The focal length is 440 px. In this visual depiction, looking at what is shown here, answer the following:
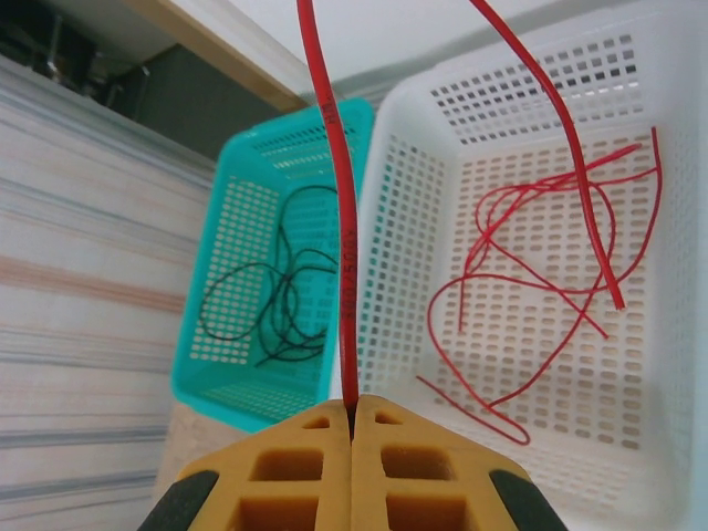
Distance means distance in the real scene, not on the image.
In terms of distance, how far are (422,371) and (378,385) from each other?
0.054m

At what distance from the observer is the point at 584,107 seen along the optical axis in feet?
1.235

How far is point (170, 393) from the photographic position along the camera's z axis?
0.778m

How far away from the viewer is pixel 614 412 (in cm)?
33.1

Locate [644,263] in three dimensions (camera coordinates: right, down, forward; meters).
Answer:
(0.230, 0.001, 0.339)

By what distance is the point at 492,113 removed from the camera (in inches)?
16.38

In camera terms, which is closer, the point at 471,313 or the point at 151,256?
the point at 471,313

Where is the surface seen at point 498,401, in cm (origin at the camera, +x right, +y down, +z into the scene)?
(13.0, 12.2, 38.4)

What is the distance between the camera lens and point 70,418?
656 mm

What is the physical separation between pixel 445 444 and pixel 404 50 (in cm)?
52.0

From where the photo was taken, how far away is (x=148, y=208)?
29.14 inches

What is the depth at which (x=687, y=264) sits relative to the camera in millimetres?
265

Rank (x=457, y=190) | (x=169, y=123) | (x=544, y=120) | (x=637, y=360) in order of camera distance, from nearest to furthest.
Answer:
1. (x=637, y=360)
2. (x=544, y=120)
3. (x=457, y=190)
4. (x=169, y=123)

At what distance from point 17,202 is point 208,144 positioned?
200.8cm

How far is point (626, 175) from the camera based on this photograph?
1.194 ft

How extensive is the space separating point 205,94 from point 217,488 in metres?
2.962

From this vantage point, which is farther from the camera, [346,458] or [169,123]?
[169,123]
